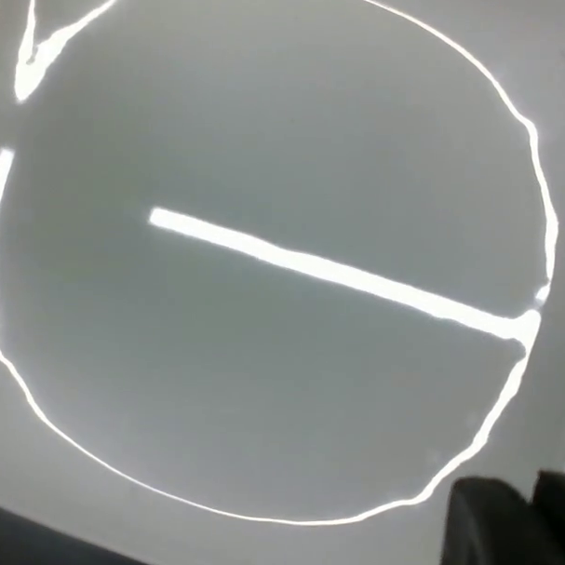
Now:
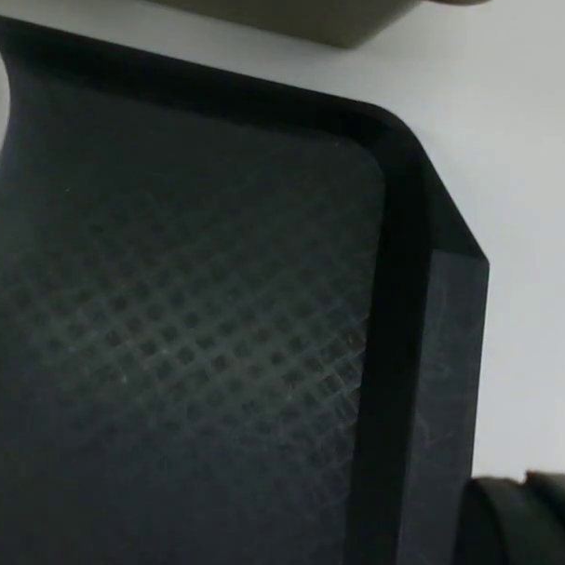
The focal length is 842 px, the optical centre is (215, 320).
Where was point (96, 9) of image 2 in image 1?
out of view
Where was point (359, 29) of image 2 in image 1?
out of view
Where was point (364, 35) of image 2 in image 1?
out of view
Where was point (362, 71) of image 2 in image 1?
out of view
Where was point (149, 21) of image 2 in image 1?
out of view
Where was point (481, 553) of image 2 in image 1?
on the gripper
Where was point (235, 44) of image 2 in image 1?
out of view
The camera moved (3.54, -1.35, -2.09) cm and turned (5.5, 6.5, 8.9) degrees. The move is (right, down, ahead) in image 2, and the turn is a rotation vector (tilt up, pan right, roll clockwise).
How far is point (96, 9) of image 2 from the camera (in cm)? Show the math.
Match in image 1: out of view, so can't triangulate
Estimated depth ≈ 37.9 cm
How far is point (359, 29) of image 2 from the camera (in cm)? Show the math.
Match in image 1: out of view, so can't triangulate
Estimated depth ≈ 36.7 cm
